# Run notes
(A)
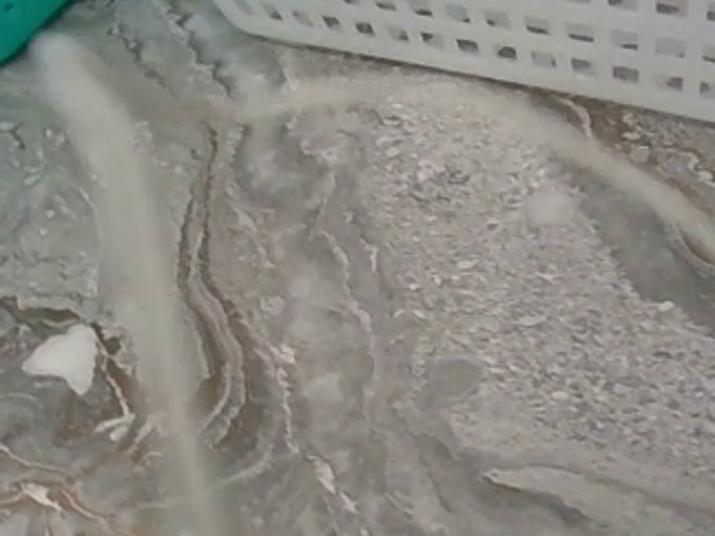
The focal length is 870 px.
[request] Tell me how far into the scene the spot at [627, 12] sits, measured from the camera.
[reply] around 0.190 m
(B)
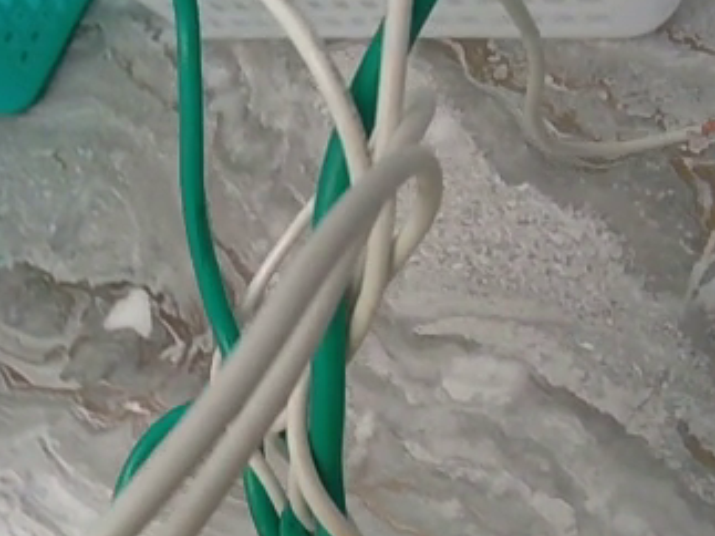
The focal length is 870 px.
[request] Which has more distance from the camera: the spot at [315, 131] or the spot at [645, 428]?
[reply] the spot at [315, 131]
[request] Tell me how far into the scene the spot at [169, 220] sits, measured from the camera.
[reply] around 0.325 m
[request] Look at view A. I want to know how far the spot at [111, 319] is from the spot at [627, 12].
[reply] around 0.144 m
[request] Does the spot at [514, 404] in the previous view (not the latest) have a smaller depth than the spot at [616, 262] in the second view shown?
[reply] yes
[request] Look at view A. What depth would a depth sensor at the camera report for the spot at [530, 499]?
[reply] around 0.172 m
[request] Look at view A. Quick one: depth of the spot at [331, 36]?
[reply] around 0.255 m
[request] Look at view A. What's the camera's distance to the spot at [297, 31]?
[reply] around 0.261 m
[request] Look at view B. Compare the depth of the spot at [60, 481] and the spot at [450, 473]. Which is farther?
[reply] the spot at [60, 481]
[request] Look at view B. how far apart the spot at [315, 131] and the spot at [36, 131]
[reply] around 0.141 m
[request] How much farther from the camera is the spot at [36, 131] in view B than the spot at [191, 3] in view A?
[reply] 0.075 m
